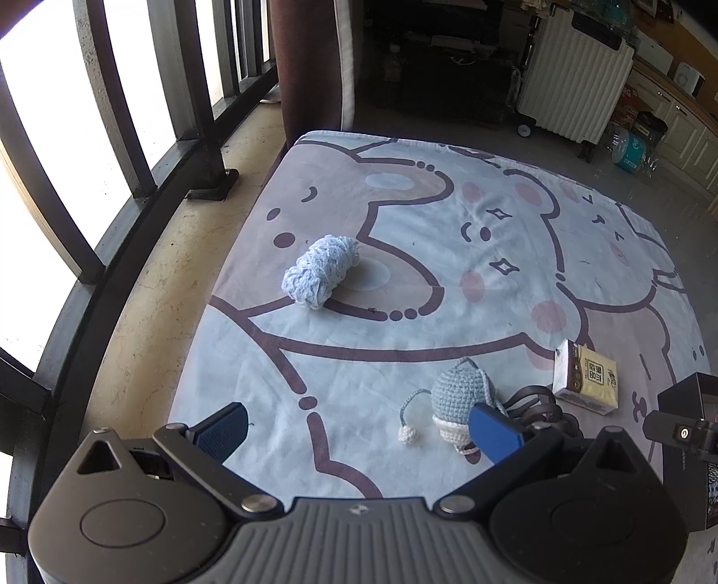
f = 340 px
Question: How far apart are the pale blue yarn ball at pixel (320, 273) and the spot at (496, 370) in real space, point to point?
Answer: I get 18.4 centimeters.

Question: How far apart are the grey-blue crochet toy at pixel (458, 391) and the spot at (231, 418) in real space, point to point?
Answer: I get 16.5 centimeters.

Question: How far apart are the spot at (244, 53) and the spot at (630, 383) in real space, point to point?
Answer: I get 85.5 centimeters.

Question: How far apart are the spot at (141, 488) and the spot at (502, 215) in real space, point to point?
Answer: I get 46.2 centimeters.

